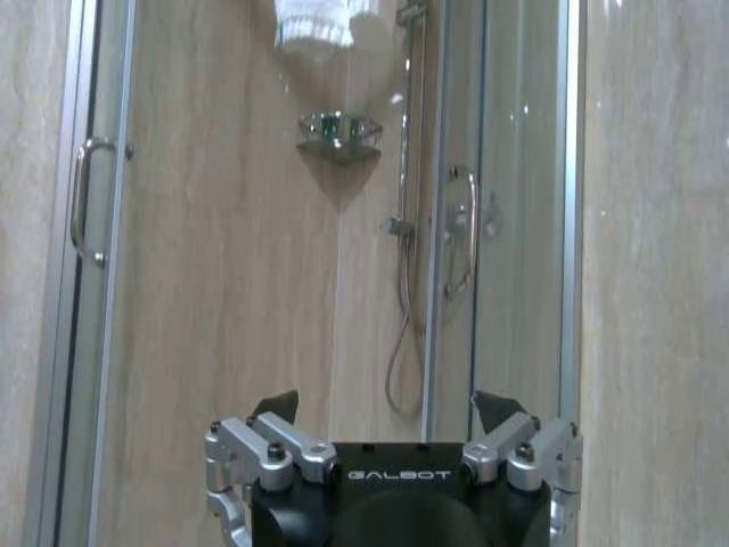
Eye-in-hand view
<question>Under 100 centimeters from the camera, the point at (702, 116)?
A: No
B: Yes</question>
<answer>B</answer>
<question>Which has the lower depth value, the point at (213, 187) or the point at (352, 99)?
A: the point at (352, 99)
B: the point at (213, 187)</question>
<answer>B</answer>
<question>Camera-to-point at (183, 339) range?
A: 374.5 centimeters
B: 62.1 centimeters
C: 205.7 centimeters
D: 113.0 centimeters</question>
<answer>D</answer>
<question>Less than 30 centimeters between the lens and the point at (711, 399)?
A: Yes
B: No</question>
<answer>B</answer>
